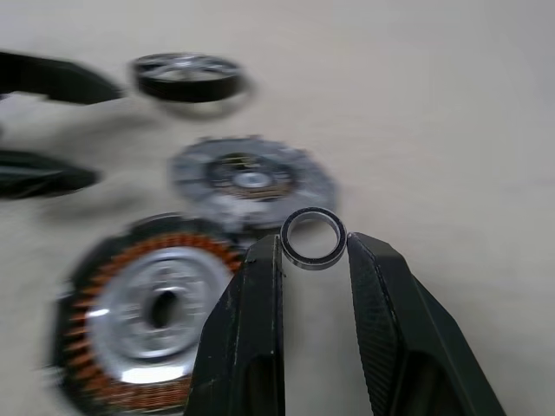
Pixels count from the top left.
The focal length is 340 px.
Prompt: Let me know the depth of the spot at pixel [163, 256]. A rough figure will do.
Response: Estimated at 6 in.

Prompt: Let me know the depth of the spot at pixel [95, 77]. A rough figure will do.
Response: Estimated at 8 in.

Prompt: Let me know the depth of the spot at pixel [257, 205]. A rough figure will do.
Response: Estimated at 7 in.

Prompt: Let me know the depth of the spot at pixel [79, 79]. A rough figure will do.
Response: Estimated at 8 in.

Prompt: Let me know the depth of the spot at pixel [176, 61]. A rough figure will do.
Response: Estimated at 10 in.

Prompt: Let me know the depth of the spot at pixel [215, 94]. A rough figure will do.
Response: Estimated at 9 in.

